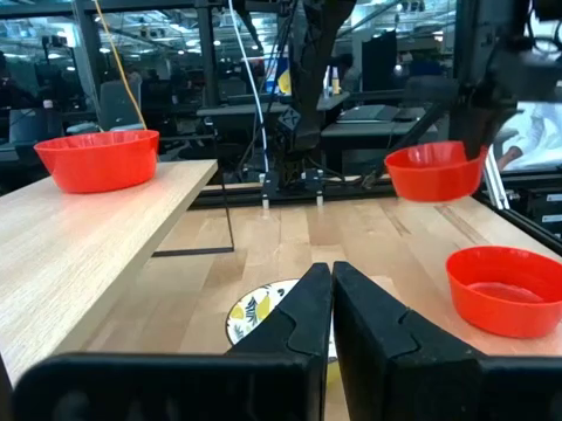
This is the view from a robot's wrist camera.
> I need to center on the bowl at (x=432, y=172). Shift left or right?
right
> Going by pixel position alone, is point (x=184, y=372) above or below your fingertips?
below
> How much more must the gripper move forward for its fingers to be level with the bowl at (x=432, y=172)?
32.0 cm
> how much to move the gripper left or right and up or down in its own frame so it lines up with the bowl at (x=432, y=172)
right: 14.2 cm and down: 4.6 cm
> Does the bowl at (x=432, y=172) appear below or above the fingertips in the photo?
above
